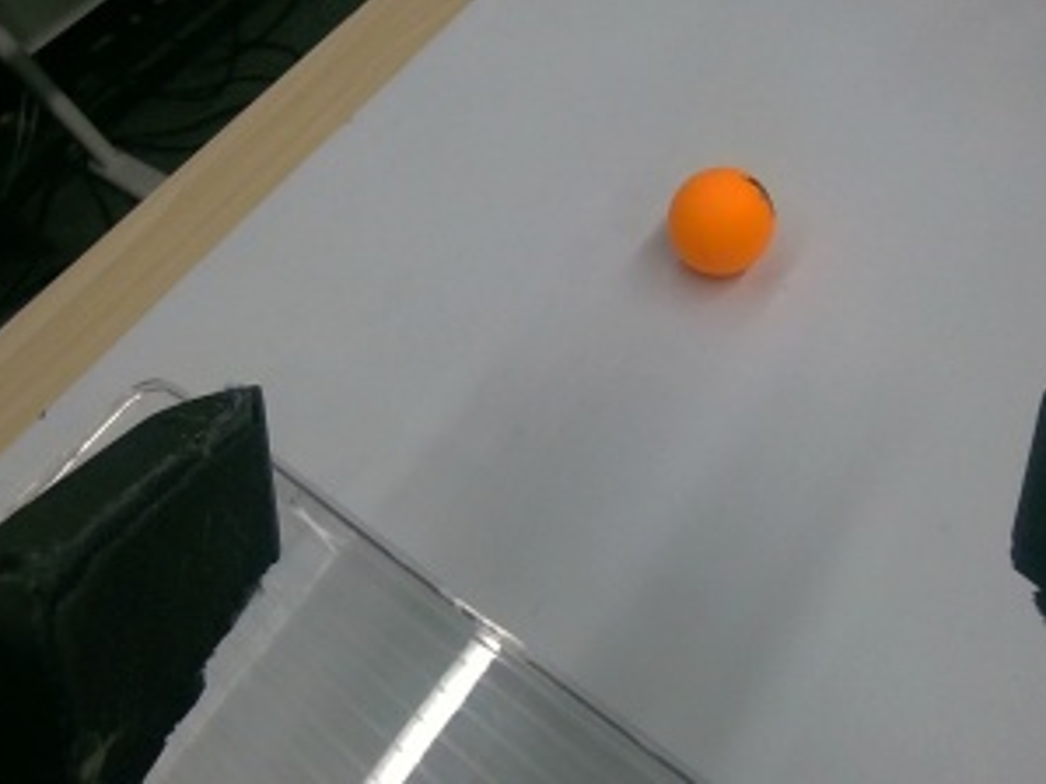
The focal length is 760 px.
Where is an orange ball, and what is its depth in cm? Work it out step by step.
Location: (722, 204)
Opposite edges: (722, 169), (722, 274)
Size in pixels = 274 - 169 = 105 px
Physical size: about 3.9 cm
Depth = focal length * physical size / size in pixels = 760 * 3.9 / 105 = 28.2 cm
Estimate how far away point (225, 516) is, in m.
0.08
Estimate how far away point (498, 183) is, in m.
0.36
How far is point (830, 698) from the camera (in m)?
0.22
